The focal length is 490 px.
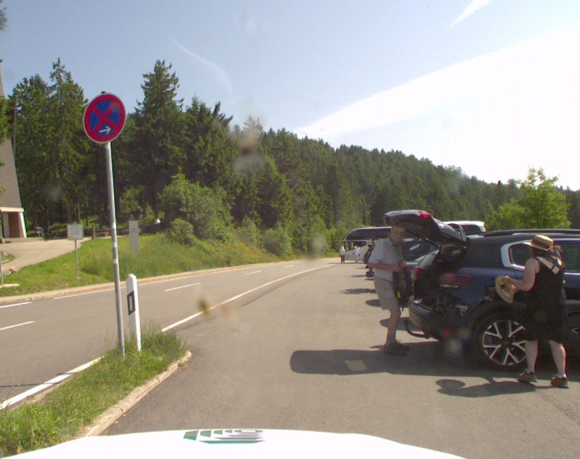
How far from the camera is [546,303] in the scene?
557cm

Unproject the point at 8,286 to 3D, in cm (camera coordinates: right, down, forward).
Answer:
(-1144, 226, 1805)

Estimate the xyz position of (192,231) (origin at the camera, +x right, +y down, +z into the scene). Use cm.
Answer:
(-913, 16, 4319)

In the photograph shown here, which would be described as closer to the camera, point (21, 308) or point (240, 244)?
point (21, 308)

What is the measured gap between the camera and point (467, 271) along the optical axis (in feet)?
20.6

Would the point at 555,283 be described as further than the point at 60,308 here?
No

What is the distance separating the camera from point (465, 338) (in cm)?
627

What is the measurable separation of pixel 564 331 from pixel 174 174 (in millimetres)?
53265

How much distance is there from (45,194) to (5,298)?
56.4 metres

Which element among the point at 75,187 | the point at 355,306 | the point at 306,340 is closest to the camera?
the point at 306,340

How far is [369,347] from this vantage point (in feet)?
23.9

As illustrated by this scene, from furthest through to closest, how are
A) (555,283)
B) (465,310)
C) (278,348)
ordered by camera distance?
(278,348) > (465,310) > (555,283)

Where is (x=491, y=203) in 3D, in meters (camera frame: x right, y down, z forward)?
(13.78, -1.74, 37.19)

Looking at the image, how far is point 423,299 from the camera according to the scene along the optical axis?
6.96 meters

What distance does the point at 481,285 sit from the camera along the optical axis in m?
6.20

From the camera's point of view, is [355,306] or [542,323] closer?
[542,323]

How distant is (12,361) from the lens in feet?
20.0

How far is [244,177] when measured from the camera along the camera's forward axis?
69429 millimetres

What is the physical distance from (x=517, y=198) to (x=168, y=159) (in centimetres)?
4574

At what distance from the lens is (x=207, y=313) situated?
1096 cm

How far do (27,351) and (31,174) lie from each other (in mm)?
62131

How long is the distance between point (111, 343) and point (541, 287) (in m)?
5.78

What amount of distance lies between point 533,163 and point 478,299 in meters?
17.3
